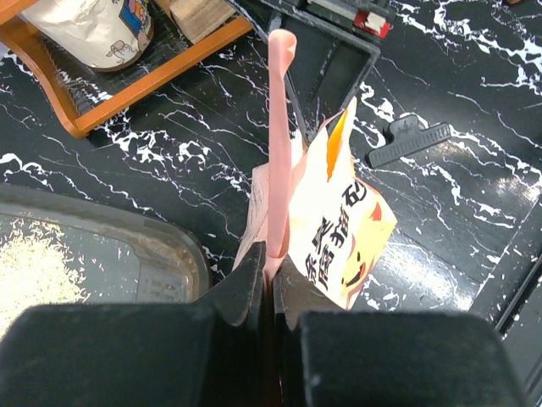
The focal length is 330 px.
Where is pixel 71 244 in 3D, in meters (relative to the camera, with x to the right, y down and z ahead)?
(-0.254, 0.048, 0.414)

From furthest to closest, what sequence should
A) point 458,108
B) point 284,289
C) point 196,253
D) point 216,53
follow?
point 216,53 > point 458,108 > point 196,253 > point 284,289

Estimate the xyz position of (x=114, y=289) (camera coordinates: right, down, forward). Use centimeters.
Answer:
(-19.2, 10.1, 40.0)

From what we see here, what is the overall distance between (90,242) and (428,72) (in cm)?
47.2

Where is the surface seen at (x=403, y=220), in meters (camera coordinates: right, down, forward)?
(0.153, 0.017, 0.385)

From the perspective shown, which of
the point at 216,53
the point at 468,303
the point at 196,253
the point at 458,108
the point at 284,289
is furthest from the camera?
the point at 216,53

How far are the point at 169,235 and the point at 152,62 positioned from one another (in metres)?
0.25

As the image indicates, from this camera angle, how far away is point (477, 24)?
1.329ft

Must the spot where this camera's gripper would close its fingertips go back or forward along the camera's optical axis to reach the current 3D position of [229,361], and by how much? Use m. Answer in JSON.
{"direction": "back", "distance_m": 0.098}

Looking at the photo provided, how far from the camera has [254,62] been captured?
43.1 centimetres

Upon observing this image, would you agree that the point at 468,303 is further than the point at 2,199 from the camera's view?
Yes

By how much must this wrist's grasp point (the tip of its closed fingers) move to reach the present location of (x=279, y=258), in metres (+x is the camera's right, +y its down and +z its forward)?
(0.004, -0.001, -0.032)

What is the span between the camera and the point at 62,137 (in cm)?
44.9

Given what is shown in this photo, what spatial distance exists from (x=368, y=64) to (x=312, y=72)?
35 millimetres

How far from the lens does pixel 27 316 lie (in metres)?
0.03

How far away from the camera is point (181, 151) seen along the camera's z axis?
427mm

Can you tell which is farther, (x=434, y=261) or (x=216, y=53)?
(x=216, y=53)

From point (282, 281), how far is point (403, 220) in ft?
1.07

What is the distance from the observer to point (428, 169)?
389 millimetres

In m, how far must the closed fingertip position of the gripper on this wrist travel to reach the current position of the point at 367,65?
0.12

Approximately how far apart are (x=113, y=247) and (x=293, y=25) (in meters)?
0.34

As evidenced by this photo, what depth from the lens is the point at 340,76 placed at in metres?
0.20

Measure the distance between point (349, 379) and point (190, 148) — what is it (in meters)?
0.42

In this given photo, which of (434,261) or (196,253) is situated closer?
(196,253)

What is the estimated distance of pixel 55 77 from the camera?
1.445 ft

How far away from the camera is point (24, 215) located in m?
0.33

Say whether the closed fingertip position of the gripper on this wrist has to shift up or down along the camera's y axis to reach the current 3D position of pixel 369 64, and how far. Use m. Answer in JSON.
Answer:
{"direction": "up", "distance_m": 0.100}
